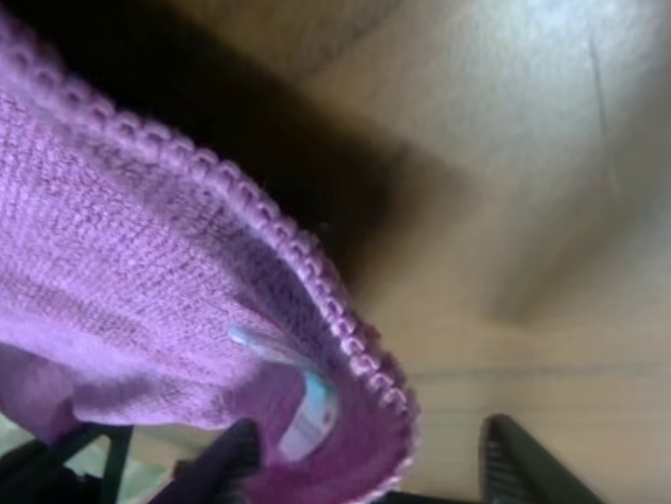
The cloth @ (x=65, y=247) sideways from the fingers: how far? Answer in a sentence. In the left-right direction, the cloth is displaced from the claw by 63 millimetres to the left.
Distance from the jaw tips to the cloth along the approach axis? Answer in a sentence. Measured along the approach axis, the fingertips are short of the cloth by 30 millimetres.
you need to point at the cloth - up or down in your camera picture? Answer in a sentence. Going by the hand-eye camera, the hand must shift toward the cloth up.
